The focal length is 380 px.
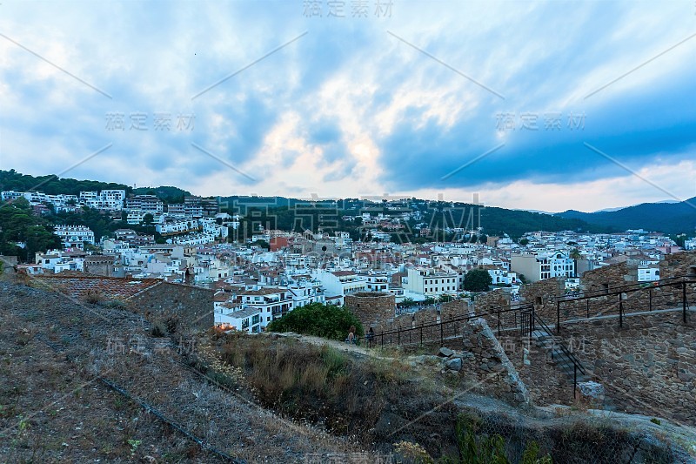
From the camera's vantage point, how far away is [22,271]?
9930 millimetres

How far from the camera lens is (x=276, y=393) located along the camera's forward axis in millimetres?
5172

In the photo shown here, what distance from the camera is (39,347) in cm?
498

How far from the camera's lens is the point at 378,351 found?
8.06 m

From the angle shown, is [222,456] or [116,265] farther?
[116,265]

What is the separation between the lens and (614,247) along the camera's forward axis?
5891 centimetres

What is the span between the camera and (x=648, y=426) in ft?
14.8

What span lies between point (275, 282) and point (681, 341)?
3459cm

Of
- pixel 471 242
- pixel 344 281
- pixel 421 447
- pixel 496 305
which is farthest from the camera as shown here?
pixel 471 242

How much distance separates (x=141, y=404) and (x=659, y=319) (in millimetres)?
7203

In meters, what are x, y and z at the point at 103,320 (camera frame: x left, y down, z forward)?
(4.05, 1.47, 6.35)

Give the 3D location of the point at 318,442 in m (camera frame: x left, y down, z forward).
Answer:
(0.30, 2.14, 3.89)

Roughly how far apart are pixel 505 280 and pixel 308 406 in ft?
145

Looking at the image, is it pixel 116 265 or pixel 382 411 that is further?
pixel 116 265

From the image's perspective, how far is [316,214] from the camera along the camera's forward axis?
6469 cm

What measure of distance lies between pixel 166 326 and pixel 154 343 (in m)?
1.07

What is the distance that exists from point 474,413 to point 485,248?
6787 cm

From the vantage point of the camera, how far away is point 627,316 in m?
6.23

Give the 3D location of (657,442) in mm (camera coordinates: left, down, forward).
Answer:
(-3289, 2239, 4082)

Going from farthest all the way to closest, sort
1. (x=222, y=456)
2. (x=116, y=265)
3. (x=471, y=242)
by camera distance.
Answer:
(x=471, y=242) → (x=116, y=265) → (x=222, y=456)

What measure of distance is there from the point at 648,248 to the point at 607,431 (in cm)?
5822

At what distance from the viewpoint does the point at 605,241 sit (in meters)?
72.1
